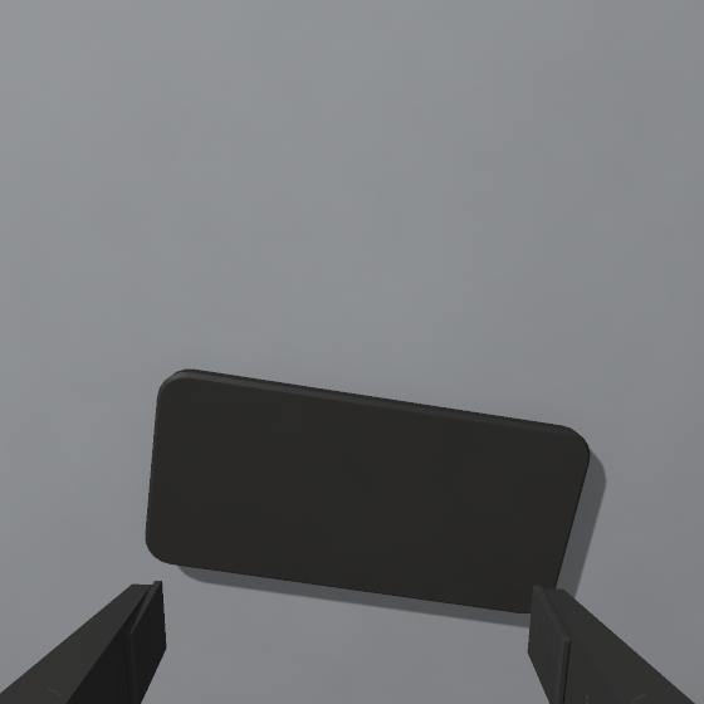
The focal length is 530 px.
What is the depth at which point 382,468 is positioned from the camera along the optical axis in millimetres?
191

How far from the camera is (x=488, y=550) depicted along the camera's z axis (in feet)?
0.649

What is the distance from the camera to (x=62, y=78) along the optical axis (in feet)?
0.565

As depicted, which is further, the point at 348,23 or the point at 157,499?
the point at 157,499

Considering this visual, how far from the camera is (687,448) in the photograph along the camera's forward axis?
0.198 metres

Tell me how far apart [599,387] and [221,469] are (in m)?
0.141

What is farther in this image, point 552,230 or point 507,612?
point 507,612

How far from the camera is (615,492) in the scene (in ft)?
0.663

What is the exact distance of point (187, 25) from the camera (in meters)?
0.169

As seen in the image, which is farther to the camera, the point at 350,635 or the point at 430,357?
the point at 350,635

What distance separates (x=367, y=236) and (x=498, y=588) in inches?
5.54

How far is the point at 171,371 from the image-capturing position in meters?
0.192

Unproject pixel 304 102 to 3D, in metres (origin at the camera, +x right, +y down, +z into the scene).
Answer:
(-0.016, -0.082, 0.174)

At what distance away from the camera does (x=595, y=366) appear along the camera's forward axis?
19.2cm

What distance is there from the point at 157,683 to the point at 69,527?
0.077m

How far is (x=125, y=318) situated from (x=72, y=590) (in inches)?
4.46

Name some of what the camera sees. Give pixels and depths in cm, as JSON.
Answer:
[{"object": "phone", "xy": [360, 490], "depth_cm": 19.3}]

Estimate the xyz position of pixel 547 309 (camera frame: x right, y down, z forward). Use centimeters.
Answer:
(7.0, -1.5, 18.8)
